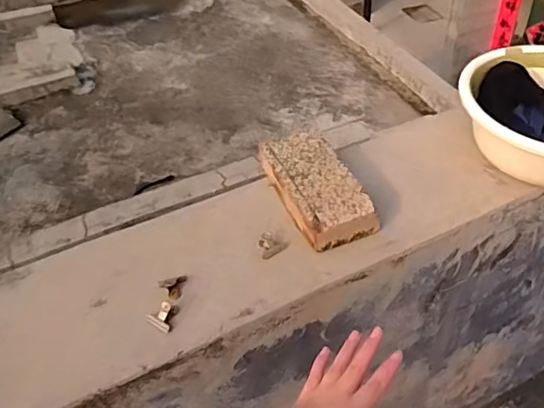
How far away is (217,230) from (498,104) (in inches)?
20.88

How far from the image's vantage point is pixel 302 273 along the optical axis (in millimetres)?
767

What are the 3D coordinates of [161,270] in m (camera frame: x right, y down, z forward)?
(-0.158, 0.100, 0.803)

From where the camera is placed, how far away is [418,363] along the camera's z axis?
42.91 inches

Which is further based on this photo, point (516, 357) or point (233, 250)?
point (516, 357)

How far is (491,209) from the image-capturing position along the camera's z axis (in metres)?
0.818

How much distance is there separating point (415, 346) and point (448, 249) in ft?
0.935

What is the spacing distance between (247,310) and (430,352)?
0.540 metres

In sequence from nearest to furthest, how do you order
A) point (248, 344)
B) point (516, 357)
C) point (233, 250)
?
point (248, 344) < point (233, 250) < point (516, 357)

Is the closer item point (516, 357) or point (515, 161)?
point (515, 161)

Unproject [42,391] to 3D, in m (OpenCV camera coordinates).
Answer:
(-0.275, 0.230, 0.673)

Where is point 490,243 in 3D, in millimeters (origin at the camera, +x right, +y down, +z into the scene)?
(382, 68, 880)

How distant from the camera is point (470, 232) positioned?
0.826 metres

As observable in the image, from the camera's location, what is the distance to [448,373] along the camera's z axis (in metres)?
1.230

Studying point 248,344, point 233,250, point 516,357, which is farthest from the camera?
point 516,357

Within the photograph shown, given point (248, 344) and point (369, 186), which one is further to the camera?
point (369, 186)

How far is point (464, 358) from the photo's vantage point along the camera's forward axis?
3.968 feet

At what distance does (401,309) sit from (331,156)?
0.291 meters

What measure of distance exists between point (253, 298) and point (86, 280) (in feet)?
0.779

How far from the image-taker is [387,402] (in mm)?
1159

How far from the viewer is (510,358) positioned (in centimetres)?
139.2

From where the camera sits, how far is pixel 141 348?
0.699 meters

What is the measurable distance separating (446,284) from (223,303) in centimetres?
41.5
